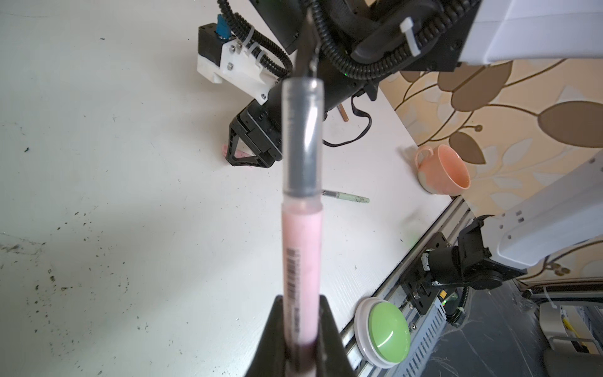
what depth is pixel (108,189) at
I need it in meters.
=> Around 0.247 m.
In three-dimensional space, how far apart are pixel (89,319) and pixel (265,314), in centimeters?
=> Around 17.6 cm.
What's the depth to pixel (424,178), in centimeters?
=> Around 53.7 cm.
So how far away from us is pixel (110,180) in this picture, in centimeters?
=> Around 25.2 cm.
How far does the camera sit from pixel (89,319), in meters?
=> Around 0.202 m.
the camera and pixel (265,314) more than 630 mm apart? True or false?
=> False.
